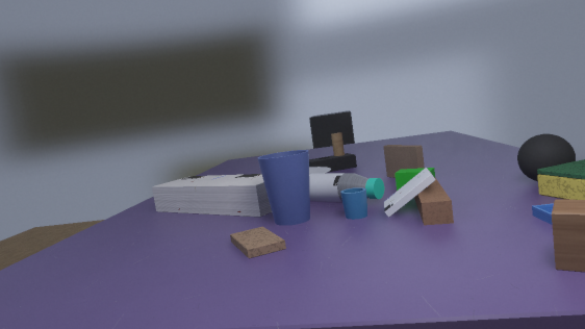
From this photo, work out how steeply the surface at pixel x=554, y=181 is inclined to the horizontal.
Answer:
Roughly 88 degrees.
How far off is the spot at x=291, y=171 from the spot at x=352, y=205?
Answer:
Roughly 88 mm.
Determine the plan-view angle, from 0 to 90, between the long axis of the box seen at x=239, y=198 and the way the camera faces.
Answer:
Roughly 53 degrees.
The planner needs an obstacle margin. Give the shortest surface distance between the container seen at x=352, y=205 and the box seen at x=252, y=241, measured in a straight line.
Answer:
Roughly 107 mm.
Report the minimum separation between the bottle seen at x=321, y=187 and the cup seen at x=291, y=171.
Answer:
Roughly 54 mm.
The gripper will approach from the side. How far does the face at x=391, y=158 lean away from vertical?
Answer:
Roughly 0 degrees.
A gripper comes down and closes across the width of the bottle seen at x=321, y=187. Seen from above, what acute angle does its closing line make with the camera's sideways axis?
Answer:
Roughly 48 degrees.
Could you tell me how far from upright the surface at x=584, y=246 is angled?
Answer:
Roughly 0 degrees.
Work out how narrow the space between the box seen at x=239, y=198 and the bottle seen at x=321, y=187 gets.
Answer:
Roughly 11 mm.
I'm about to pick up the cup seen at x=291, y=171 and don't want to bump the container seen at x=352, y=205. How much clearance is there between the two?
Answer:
Roughly 42 mm.
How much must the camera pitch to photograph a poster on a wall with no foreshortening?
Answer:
Roughly 7 degrees.
